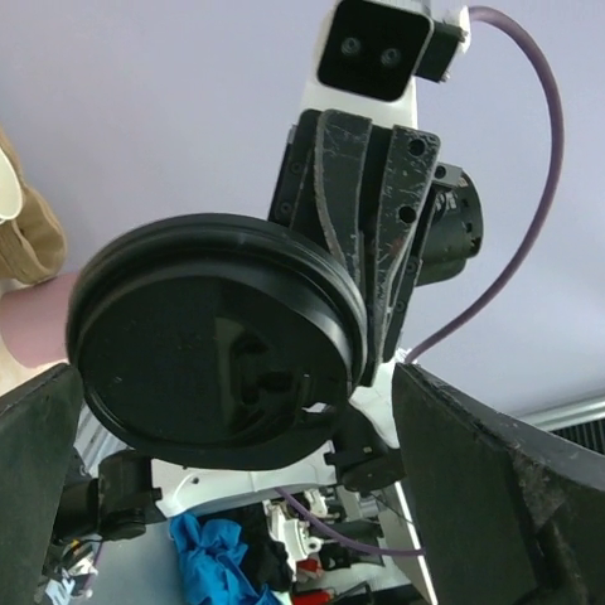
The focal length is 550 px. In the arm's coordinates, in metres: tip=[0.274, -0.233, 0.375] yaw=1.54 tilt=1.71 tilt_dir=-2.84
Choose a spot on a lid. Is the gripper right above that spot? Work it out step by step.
Lid: pixel (219, 342)
Spot straight below the gripper: (233, 373)
Gap right in the picture ≈ -0.012 m
Gap up in the picture ≈ -0.002 m
Picture right, in the arm's axes = (cos(yaw), sin(yaw)) = (cos(1.54), sin(1.54)) = (0.031, 1.000)
Picture up, in the arm's axes = (-sin(yaw), cos(yaw)) = (-1.000, 0.031)
Move = gap right × picture right + gap up × picture up = -0.012 × (0.031, 1.000) + (-0.002) × (-1.000, 0.031) = (0.002, -0.012) m
New position = tip + move = (0.274, -0.233) + (0.002, -0.012) = (0.276, -0.245) m
Distance to move = √(0.002² + (-0.012)²) = 0.012 m
Lined up (within 0.02 m)? 0.012 < 0.02, so yes
